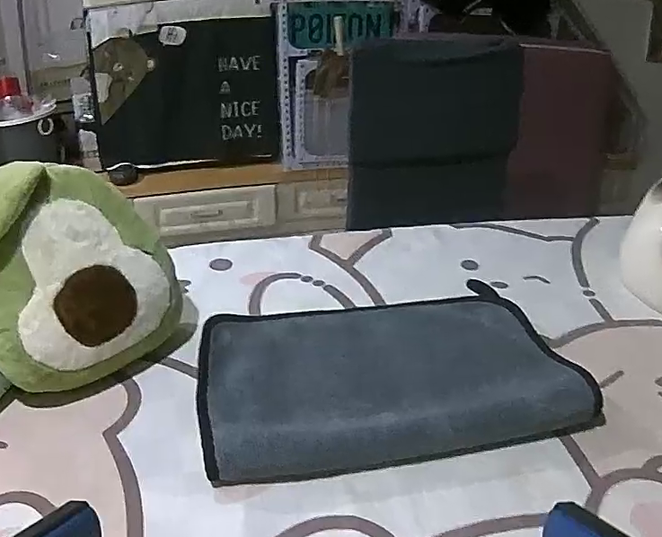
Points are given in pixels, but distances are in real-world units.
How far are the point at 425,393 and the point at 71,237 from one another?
11.93 inches

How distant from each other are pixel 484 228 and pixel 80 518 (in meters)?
0.707

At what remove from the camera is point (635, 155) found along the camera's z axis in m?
2.487

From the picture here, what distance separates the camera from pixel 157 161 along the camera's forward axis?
225.4 centimetres

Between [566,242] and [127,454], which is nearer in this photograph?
[127,454]

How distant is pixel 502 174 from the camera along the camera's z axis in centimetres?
148.3

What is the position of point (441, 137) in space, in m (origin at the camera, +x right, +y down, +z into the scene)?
(0.232, -0.278, 1.388)

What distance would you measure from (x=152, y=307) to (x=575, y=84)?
1.867 meters

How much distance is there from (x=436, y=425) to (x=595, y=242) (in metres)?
0.411

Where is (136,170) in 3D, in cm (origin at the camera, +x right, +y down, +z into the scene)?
(-66.6, -34.8, 223.3)

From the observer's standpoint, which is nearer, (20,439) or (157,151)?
(20,439)

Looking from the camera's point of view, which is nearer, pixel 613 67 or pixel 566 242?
pixel 566 242

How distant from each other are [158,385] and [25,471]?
0.134 metres

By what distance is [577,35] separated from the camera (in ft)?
7.199

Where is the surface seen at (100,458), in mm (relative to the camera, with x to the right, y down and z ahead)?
(-170, 136, 457)

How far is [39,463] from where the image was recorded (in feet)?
1.465

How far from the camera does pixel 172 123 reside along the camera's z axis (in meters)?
2.205

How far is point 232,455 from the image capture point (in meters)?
0.427

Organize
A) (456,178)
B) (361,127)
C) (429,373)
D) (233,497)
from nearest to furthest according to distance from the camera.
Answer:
(233,497), (429,373), (361,127), (456,178)

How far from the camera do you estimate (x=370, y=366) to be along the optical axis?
1.757 ft

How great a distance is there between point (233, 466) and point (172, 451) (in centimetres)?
6.4

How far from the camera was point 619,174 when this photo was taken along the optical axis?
252.3 cm

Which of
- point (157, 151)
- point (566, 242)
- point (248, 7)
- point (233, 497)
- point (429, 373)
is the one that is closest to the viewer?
point (233, 497)
